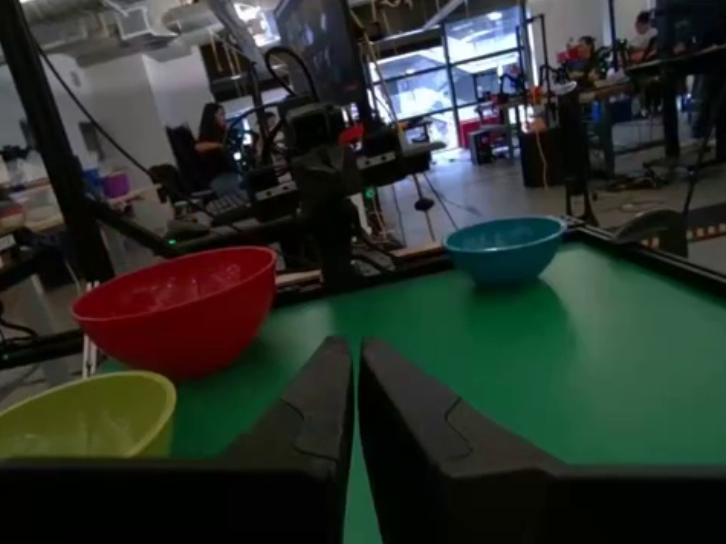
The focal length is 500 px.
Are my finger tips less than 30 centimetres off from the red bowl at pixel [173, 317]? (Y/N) N
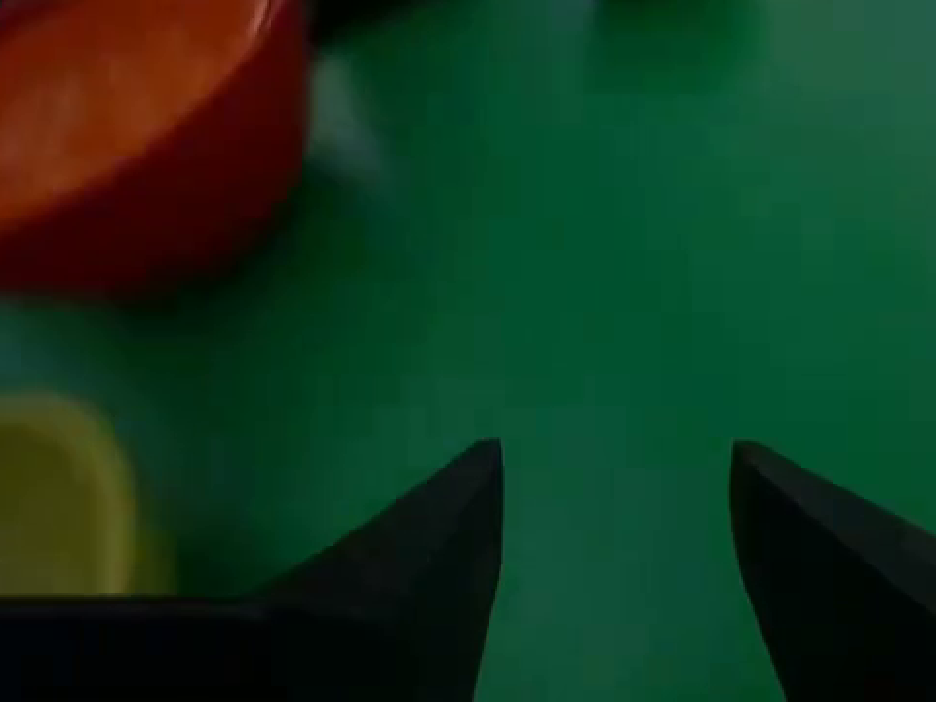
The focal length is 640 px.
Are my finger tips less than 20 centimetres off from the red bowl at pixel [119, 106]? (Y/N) N
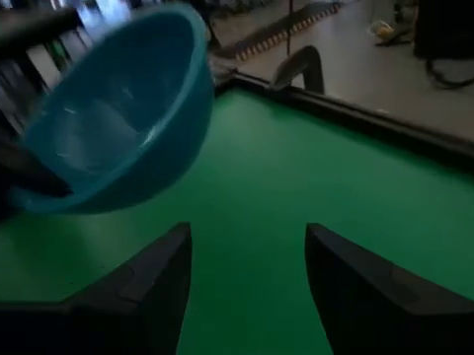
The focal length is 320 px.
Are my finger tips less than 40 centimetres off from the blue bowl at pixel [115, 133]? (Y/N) Y
